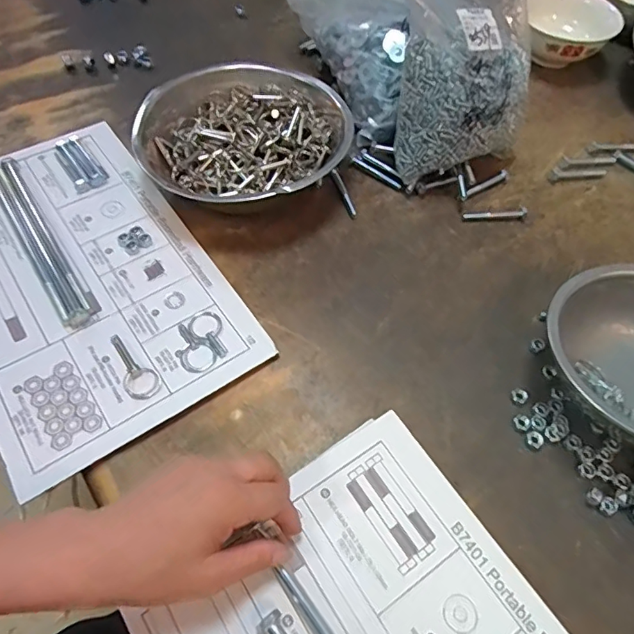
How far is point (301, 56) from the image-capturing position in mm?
735

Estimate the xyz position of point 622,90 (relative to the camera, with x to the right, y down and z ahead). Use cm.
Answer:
(42.9, -31.8, 70.4)

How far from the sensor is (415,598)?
1.118 feet

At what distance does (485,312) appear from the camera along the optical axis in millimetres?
487

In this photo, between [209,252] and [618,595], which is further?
[209,252]

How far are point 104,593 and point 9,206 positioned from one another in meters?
0.425

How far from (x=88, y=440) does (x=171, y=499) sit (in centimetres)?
13.7

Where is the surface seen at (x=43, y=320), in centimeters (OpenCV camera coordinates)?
(-24.6, 0.3, 45.0)

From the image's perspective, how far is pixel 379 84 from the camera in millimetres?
588

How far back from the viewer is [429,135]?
0.524 meters

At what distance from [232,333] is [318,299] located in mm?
89

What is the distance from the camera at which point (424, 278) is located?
1.664 feet

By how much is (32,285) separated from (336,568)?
1.210 feet

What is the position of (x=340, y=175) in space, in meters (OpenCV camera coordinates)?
(0.027, -0.165, 0.583)

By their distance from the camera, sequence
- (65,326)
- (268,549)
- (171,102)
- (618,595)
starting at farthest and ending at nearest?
(171,102) > (65,326) > (618,595) > (268,549)

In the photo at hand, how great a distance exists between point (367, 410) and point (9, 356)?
310 millimetres

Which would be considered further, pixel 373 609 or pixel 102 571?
pixel 373 609

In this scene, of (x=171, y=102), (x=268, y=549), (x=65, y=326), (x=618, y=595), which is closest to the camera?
(x=268, y=549)

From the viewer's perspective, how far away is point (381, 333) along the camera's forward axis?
0.466 m

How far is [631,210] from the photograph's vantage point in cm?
57.6

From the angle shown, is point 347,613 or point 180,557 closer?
point 180,557

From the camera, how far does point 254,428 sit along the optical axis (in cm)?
41.1

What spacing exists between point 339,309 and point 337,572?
8.89 inches
